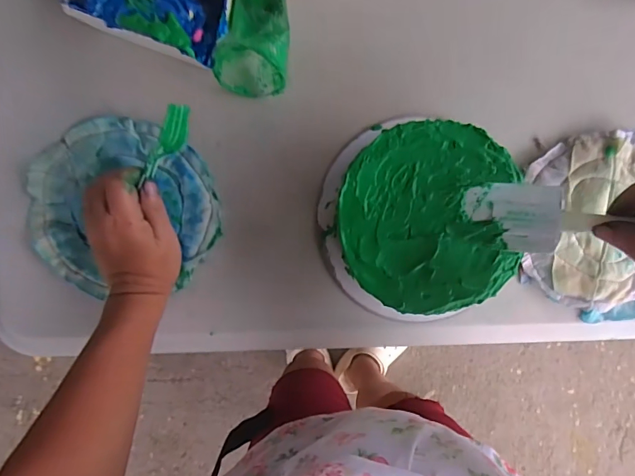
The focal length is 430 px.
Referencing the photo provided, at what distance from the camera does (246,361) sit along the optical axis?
117.2cm

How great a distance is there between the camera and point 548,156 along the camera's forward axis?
39.7 centimetres

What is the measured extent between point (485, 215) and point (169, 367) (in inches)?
40.43

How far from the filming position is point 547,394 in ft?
3.58

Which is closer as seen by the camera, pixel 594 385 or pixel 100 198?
pixel 100 198

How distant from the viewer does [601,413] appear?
3.523ft

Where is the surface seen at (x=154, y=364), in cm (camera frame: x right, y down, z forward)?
(-40.6, 32.6, 114.3)

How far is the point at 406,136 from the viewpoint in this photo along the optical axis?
338 mm

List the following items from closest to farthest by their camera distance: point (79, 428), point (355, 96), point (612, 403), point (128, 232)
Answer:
1. point (79, 428)
2. point (128, 232)
3. point (355, 96)
4. point (612, 403)

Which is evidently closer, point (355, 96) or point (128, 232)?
point (128, 232)

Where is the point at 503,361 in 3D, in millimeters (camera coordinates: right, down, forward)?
(504, 333, 1100)

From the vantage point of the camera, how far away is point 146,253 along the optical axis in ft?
1.26

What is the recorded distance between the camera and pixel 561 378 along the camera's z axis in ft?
3.56

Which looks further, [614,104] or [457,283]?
[614,104]

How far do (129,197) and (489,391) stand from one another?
104.8cm

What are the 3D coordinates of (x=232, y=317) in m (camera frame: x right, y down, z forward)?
(-0.081, 0.079, 0.437)

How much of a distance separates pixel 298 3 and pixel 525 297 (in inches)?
14.06

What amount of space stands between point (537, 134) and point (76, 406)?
1.472 feet

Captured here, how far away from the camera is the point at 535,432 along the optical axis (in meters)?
1.09

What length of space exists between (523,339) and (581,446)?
954mm

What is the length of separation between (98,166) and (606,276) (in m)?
0.49

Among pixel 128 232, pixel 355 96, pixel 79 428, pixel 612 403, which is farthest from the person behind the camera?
pixel 612 403

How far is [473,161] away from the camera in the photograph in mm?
333
